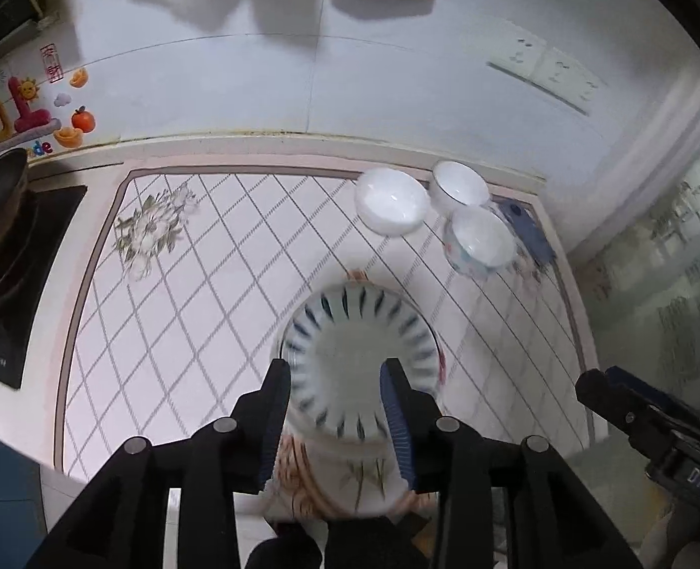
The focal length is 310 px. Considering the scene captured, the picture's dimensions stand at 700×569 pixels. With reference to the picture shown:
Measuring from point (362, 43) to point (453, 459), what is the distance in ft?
1.54

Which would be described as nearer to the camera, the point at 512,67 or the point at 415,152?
the point at 512,67

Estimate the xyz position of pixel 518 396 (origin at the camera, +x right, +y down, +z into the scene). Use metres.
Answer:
(0.246, 0.160, 0.375)

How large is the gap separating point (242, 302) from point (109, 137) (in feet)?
1.45

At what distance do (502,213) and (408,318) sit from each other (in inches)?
13.75

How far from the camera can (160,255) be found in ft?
1.23

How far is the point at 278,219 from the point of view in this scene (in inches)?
17.25

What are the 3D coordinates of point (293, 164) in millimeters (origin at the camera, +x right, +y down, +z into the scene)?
(-96, -209, 498)

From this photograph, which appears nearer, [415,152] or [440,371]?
[440,371]

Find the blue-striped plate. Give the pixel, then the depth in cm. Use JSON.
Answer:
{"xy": [360, 361], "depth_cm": 34.4}

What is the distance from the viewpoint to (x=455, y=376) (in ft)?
1.23

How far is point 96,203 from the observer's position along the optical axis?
0.39m

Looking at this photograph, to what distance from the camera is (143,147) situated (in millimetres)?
429

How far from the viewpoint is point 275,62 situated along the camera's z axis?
0.35 m

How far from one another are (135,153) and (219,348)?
1.376ft

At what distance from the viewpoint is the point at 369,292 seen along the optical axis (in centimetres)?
36.4

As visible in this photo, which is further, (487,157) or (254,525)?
(487,157)

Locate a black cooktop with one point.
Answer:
[11, 296]

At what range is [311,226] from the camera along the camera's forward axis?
1.452ft
